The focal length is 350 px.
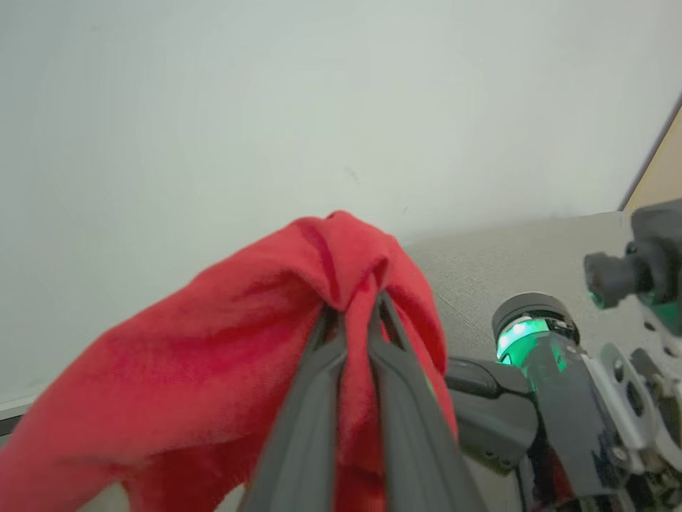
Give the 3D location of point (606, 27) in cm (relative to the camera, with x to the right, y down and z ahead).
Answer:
(65.5, -56.6, 83.0)

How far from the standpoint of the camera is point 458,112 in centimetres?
73.0

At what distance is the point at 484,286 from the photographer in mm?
546

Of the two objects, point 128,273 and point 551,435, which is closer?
point 551,435

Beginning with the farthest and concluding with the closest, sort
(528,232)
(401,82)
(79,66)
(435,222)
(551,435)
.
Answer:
(435,222) → (528,232) → (401,82) → (79,66) → (551,435)

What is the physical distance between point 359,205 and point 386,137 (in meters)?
0.139

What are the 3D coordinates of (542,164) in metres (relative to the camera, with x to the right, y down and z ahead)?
(0.575, -0.261, 0.980)

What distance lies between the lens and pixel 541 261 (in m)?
0.609

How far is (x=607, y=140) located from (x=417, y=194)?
0.823 meters

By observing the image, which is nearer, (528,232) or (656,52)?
(528,232)

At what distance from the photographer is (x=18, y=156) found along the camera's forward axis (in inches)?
15.99

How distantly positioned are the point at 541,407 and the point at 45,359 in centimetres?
68.2

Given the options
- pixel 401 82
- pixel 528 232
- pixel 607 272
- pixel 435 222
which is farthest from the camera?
pixel 435 222

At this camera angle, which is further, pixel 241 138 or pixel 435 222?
pixel 435 222

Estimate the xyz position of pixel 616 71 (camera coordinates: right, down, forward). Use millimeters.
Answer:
(774, -520, 946)

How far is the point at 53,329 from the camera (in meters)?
0.517

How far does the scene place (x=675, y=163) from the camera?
1198mm

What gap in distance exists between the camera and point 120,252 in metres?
0.518

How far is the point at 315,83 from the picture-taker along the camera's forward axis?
55.0 centimetres

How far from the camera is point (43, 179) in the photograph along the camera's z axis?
429mm

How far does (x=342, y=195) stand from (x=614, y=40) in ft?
2.807

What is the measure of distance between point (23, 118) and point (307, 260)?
1.601 feet

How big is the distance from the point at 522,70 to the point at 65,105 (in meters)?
0.840
